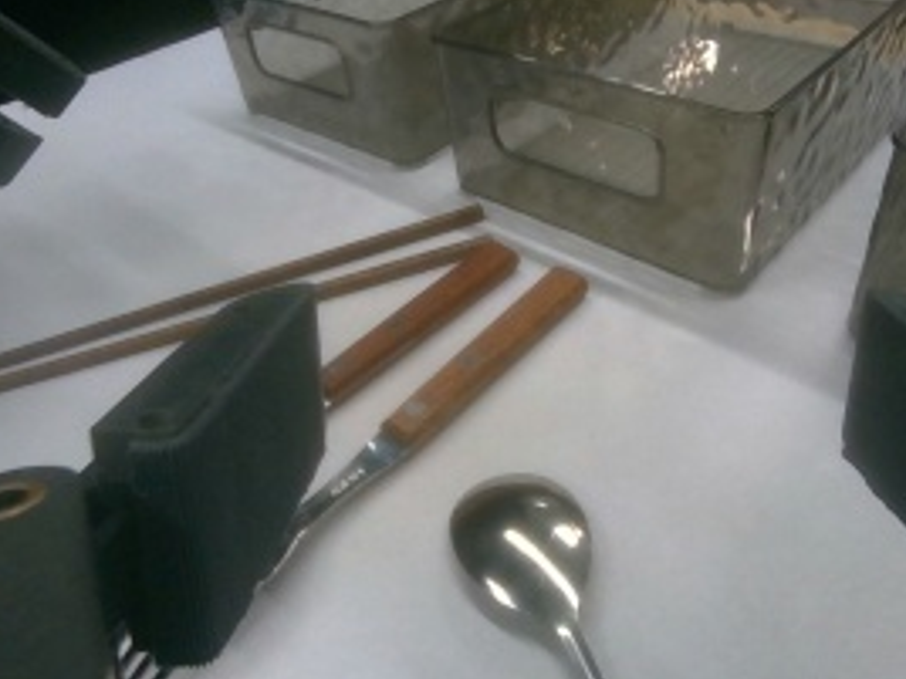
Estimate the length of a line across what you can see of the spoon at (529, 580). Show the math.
Real size ≈ 3.0 cm
Edges: (475, 585), (586, 576)
Size in the image = √((586 - 475)² + (585 - 576)²) = 111 px
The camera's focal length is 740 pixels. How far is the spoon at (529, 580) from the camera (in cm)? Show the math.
Depth = focal length × real size / size in the image = 740 × 3.0 / 111 = 20.0 cm
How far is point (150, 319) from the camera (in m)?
0.299
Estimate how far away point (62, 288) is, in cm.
32.3
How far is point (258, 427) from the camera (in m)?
0.079
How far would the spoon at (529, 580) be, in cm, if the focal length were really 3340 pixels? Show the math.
Depth = focal length × real size / size in the image = 3340 × 3.0 / 111 = 90.3 cm
